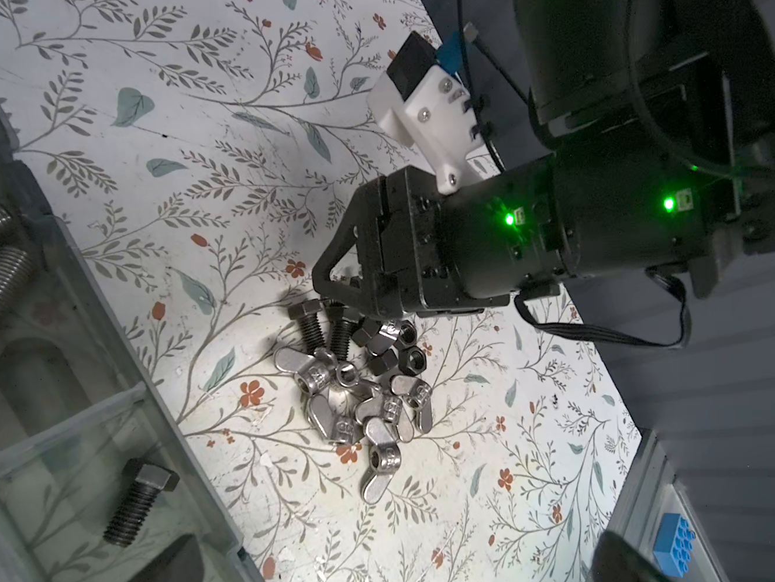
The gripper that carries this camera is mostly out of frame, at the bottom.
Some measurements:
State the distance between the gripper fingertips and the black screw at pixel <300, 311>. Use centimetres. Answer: Approximately 18.7 cm.
